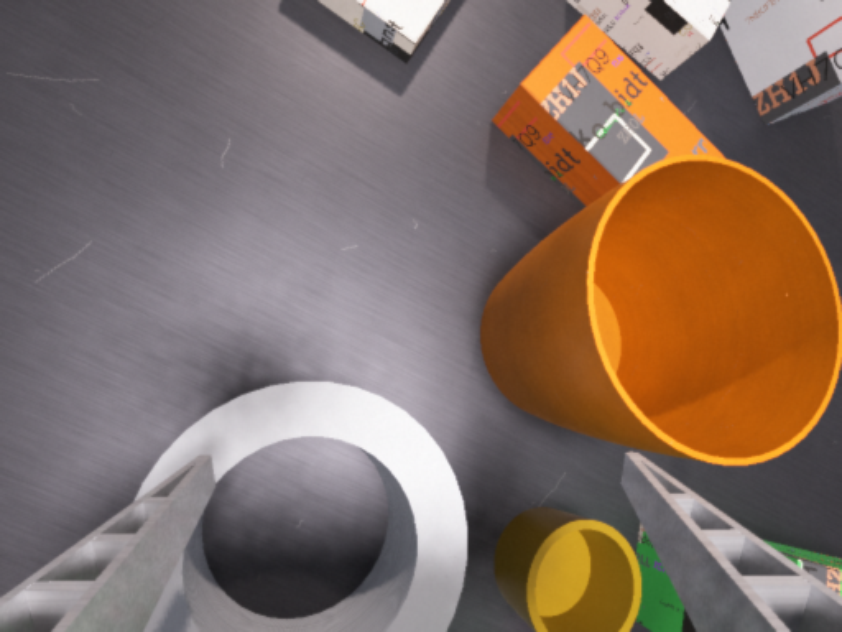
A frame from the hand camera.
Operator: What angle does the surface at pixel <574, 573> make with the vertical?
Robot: ~90 degrees
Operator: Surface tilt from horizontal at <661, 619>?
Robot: ~90 degrees
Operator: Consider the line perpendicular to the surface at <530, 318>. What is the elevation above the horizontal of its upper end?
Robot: ~4 degrees
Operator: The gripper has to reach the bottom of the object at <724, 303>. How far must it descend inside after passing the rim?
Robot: ~10.2cm
